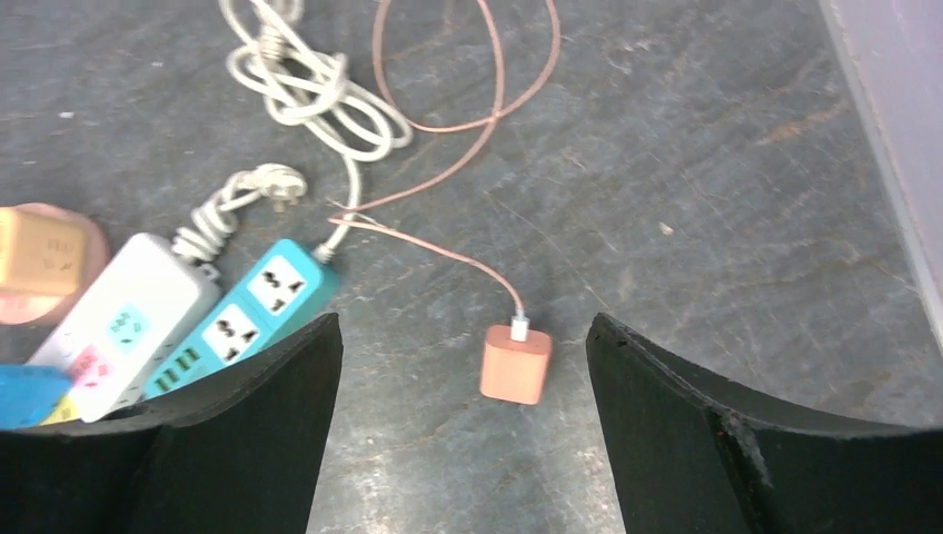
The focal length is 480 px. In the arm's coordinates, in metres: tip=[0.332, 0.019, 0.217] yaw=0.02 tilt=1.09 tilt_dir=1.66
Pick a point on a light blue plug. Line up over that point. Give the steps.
Light blue plug: at (286, 288)
Where the gripper would land: (504, 343)
Gap right in the image ≈ -0.159 m
Gap up in the image ≈ 0.041 m
Image right, in the arm's axes = (cos(yaw), sin(yaw)) = (cos(0.02), sin(0.02)) = (1.000, 0.020)
Image up, in the arm's axes = (-sin(yaw), cos(yaw)) = (-0.020, 1.000)
Move = gap right × image right + gap up × image up = -0.159 × (1.000, 0.020) + 0.041 × (-0.020, 1.000) = (-0.160, 0.038) m
New position = tip + move = (0.332, 0.019) + (-0.160, 0.038) = (0.172, 0.057) m
Distance to move = √((-0.160)² + 0.038²) = 0.164 m
Lined up before the move (within 0.02 m)? 0.164 ≥ 0.02, so no
